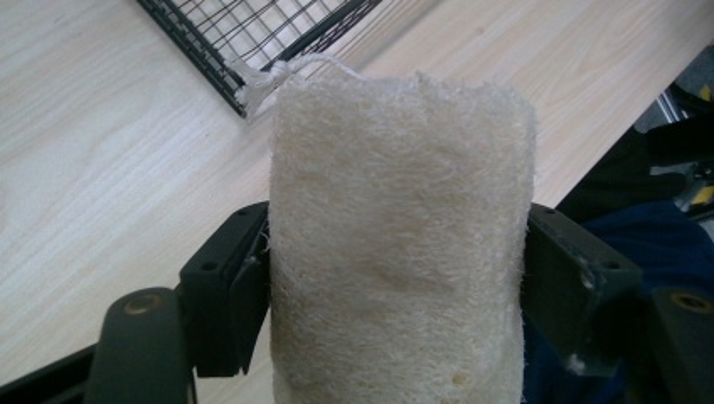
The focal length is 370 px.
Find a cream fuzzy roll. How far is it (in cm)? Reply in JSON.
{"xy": [403, 172], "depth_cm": 6.8}
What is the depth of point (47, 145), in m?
0.192
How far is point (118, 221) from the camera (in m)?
0.205
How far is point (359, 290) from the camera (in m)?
0.073
